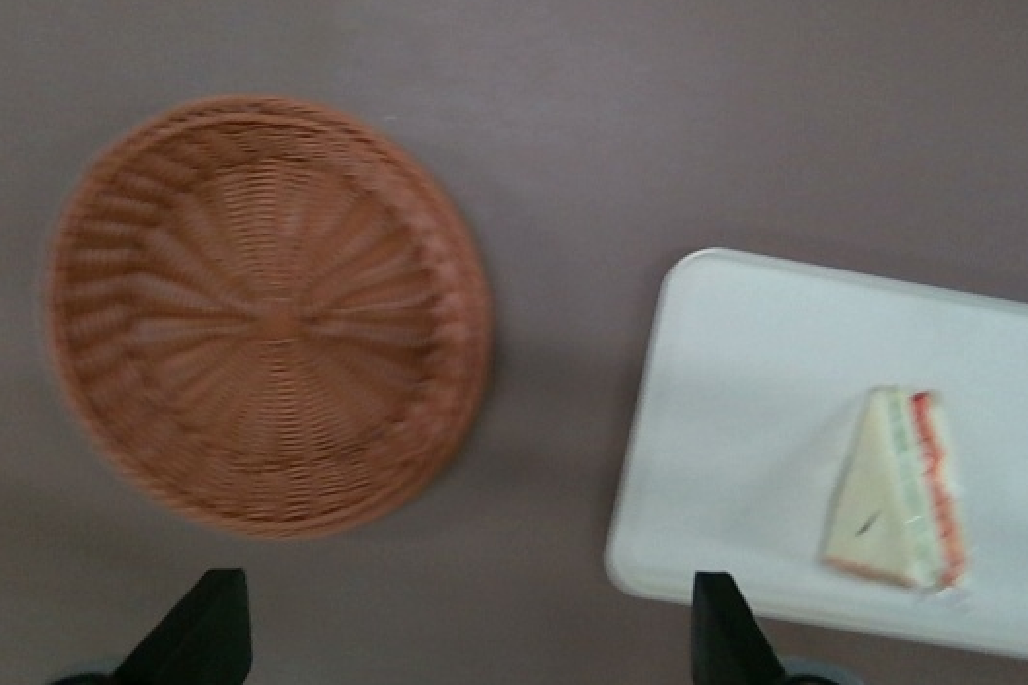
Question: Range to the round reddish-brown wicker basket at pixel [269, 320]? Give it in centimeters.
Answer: 53.1 cm

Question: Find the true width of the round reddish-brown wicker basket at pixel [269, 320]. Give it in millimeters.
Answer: 289 mm

